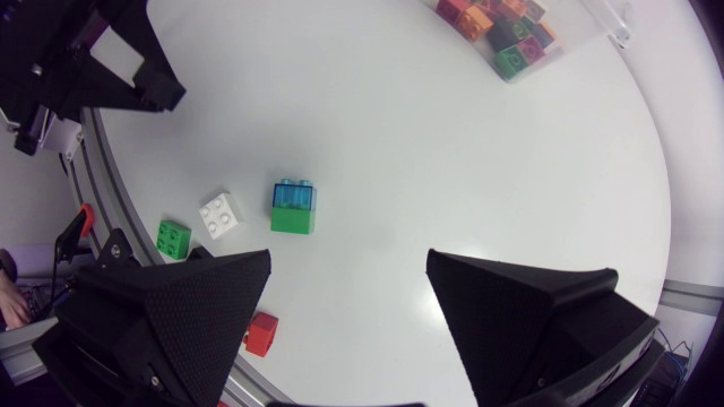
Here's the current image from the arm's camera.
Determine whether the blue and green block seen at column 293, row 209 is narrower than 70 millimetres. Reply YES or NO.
YES
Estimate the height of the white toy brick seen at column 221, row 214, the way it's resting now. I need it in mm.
22 millimetres
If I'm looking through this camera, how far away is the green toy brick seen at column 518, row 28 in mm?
167 millimetres
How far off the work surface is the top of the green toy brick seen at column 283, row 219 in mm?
32 millimetres
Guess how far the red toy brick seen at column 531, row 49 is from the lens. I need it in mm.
173 millimetres
